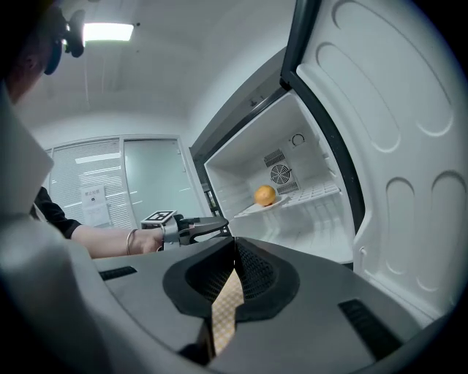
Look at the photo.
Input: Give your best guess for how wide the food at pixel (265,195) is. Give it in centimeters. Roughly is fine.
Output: ~7 cm
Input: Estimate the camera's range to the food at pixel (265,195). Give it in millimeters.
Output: ~336 mm
